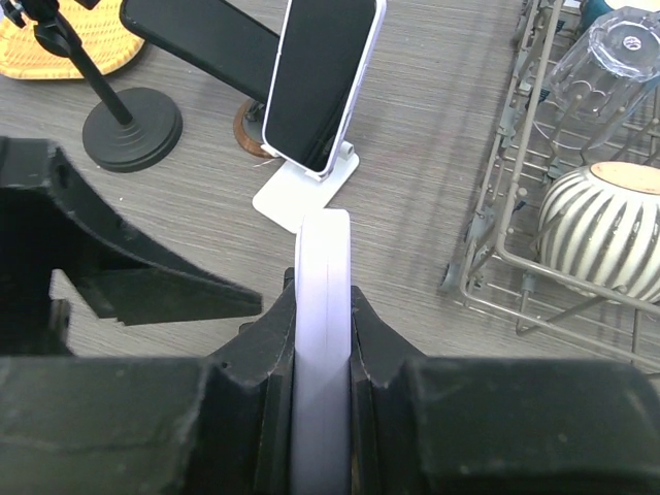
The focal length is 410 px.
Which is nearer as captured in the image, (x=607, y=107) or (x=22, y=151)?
(x=22, y=151)

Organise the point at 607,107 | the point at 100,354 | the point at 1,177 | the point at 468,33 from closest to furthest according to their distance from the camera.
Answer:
the point at 1,177 < the point at 607,107 < the point at 100,354 < the point at 468,33

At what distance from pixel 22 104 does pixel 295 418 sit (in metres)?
0.59

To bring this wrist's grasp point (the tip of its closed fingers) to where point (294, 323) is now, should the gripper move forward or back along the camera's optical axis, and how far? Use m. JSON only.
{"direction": "back", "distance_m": 0.048}

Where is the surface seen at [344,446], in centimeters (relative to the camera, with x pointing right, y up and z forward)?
(0.3, -4.0, 8.2)

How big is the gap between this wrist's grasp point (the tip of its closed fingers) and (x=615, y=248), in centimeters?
20.2

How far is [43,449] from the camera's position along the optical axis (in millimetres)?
29

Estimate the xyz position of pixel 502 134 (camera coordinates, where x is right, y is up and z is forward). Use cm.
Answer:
(14.1, 9.2, 33.0)

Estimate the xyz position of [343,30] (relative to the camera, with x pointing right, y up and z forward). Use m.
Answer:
(0.009, 0.157, 0.291)

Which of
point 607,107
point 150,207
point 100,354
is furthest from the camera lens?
point 150,207

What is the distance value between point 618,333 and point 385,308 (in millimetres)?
200

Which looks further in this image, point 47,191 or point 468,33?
point 468,33

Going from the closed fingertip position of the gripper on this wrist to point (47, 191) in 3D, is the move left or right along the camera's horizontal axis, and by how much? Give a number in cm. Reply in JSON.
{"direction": "left", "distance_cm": 7.9}

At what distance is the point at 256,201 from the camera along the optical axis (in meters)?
0.41

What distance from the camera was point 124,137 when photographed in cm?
44.0

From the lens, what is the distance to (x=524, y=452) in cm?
2.9

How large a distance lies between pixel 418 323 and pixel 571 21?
403mm

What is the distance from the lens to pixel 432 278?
373 mm

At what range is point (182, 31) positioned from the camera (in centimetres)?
33.1

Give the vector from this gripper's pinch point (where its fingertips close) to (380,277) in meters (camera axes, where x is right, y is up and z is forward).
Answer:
(0.048, -0.011, 0.227)

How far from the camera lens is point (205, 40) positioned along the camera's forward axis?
0.34m

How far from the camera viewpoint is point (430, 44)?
48.8 cm

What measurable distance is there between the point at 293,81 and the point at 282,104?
0.074ft

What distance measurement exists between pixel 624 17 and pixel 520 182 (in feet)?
0.48

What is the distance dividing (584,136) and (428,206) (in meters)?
0.15

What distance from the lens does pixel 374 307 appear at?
1.200 feet
